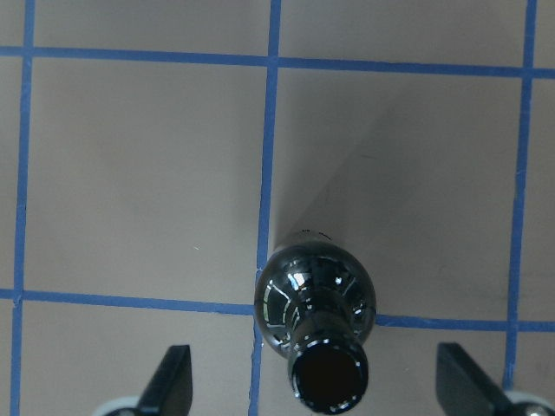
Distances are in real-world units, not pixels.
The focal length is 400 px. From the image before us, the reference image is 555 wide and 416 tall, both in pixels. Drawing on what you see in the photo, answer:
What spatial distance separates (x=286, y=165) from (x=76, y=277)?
0.763ft

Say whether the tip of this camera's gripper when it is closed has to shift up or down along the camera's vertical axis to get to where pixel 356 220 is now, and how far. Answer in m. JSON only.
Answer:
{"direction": "up", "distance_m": 0.046}

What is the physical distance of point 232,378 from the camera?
39.0 cm

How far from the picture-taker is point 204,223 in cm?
38.8

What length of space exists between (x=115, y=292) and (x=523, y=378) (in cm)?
40.3

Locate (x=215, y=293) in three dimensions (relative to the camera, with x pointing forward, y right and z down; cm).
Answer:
(38.9, -6.4, 8.4)

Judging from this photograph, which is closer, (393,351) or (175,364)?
(175,364)

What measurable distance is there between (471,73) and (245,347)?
33.9cm

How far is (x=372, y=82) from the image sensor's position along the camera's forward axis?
0.381 meters

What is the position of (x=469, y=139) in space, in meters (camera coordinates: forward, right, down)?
(0.380, 0.178, -0.064)

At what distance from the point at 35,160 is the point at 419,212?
0.375 meters

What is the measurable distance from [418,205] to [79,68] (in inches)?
13.88

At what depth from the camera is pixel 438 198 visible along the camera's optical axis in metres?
0.382

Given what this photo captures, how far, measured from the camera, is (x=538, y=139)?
378 millimetres

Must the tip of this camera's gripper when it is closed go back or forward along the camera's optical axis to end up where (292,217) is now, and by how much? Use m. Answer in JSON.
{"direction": "forward", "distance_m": 0.225}

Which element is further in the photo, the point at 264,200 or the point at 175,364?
the point at 264,200

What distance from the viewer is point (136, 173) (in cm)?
38.9

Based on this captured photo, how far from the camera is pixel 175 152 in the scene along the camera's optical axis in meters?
0.387

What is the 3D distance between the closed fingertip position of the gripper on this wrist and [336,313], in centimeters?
2.5

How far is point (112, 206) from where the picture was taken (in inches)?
15.35

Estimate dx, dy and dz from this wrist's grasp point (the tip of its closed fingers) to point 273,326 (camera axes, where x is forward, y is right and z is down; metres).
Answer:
(0.067, -0.016, 0.009)

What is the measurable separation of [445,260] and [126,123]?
0.334 m

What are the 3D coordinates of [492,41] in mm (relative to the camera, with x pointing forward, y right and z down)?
(377, 199, -157)

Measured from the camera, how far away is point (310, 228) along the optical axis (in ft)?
1.265

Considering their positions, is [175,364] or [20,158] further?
[20,158]
